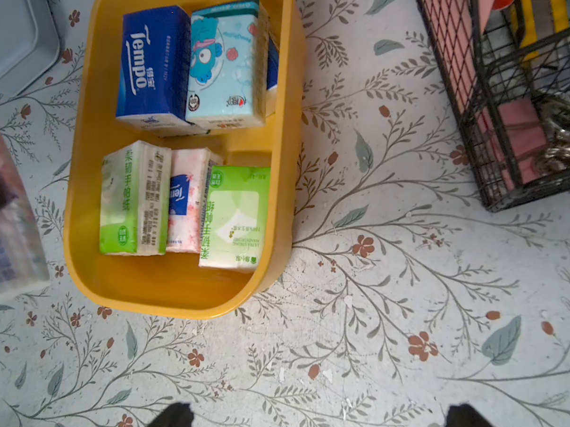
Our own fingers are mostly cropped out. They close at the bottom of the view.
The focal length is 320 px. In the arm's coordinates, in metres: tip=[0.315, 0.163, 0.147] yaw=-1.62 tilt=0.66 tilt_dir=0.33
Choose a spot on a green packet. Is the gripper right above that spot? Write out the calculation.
Green packet: at (234, 228)
Going straight down, the gripper lands at: (378, 343)
Error right in the picture ~ -0.096 m
Error up in the picture ~ 0.076 m
Picture right, in the arm's axes = (cos(yaw), sin(yaw)) = (cos(-1.62), sin(-1.62)) = (-0.049, -0.999)
Picture up, in the arm's axes = (-sin(yaw), cos(yaw)) = (0.999, -0.049)
Move = error right * picture right + error up * picture up = -0.096 * (-0.049, -0.999) + 0.076 * (0.999, -0.049) = (0.081, 0.092) m
Target = tip + move = (0.315, 0.163) + (0.081, 0.092) = (0.396, 0.255) m
Length of the move = sqrt(0.081**2 + 0.092**2) = 0.123 m
Lined up (within 0.02 m)? 0.123 >= 0.02, so no
